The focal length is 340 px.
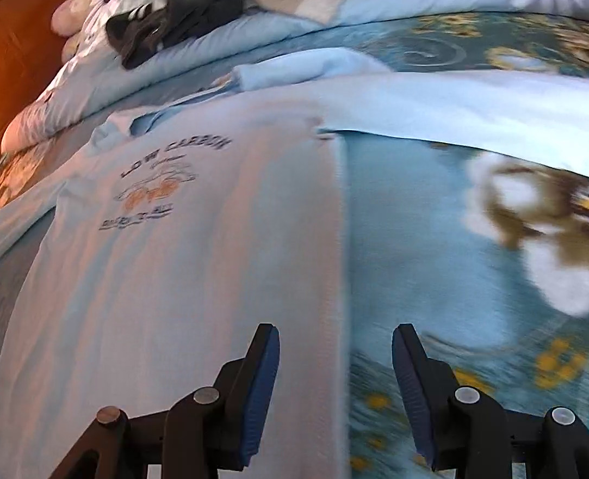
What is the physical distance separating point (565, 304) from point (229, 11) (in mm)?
544

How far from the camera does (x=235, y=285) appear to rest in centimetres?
18.1

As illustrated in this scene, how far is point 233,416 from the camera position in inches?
2.84

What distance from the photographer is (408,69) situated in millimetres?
284

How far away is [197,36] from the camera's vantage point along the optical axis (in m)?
0.43

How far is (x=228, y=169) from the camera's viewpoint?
0.25 meters

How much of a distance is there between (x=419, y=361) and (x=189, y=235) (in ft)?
0.57

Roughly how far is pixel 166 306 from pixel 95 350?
0.07m

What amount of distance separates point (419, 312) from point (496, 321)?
3.7 centimetres

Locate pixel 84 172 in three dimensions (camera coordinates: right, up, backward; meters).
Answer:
(-0.268, 0.084, -0.356)

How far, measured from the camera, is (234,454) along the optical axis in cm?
6.4

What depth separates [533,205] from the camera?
0.15 m

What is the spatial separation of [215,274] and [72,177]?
0.30m

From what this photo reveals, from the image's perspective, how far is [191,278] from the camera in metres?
0.19

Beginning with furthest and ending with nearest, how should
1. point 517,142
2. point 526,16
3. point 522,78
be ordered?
point 526,16 → point 517,142 → point 522,78

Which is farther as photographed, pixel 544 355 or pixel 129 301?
pixel 129 301

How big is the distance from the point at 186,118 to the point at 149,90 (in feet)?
0.73

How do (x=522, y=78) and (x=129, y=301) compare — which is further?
(x=129, y=301)

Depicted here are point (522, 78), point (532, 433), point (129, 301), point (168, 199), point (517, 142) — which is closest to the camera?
point (532, 433)

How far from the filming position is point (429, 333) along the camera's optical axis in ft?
0.45

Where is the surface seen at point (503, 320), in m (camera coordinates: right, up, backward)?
(0.094, -0.037, -0.127)

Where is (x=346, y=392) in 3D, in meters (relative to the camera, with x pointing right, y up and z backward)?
(0.021, -0.066, -0.133)

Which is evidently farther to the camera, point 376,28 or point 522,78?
point 376,28
